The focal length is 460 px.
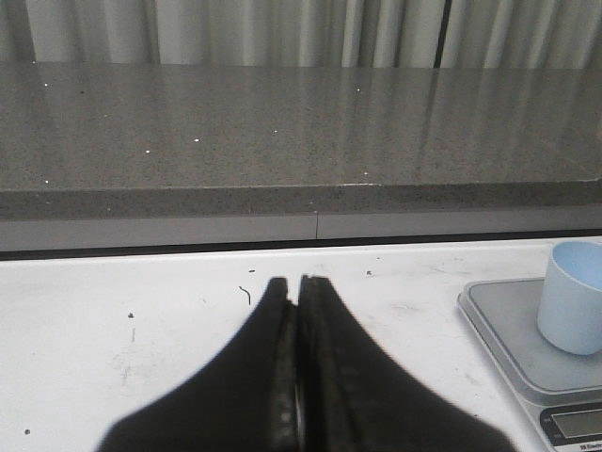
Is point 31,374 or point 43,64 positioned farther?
point 43,64

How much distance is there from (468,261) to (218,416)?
23.39 inches

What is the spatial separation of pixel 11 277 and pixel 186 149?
0.877 ft

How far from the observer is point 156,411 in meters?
0.062

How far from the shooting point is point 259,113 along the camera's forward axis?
81.0 centimetres

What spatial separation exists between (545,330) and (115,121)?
0.661m

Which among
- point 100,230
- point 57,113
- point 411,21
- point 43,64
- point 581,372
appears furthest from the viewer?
point 411,21

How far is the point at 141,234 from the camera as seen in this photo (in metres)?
0.587

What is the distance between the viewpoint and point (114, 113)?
2.565 ft

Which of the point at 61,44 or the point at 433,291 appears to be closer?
the point at 433,291

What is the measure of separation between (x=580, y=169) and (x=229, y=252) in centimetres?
49.5

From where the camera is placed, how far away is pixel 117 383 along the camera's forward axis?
16.66 inches

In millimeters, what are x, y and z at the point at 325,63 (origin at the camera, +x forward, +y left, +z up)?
(1184, -62, 362)

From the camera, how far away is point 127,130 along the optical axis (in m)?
0.715

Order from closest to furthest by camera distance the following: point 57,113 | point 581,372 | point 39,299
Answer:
point 581,372 → point 39,299 → point 57,113

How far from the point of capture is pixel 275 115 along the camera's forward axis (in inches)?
31.82

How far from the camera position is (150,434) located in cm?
5.7

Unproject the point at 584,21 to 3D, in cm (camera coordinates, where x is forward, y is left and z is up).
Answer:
(119.2, -72.6, 47.2)

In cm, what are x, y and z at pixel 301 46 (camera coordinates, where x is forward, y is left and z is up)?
(112.9, 0.1, 38.6)

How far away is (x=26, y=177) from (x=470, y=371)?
1.791 feet

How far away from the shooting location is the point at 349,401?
2.62 inches

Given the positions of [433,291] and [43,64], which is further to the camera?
[43,64]

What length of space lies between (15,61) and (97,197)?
2.439 ft
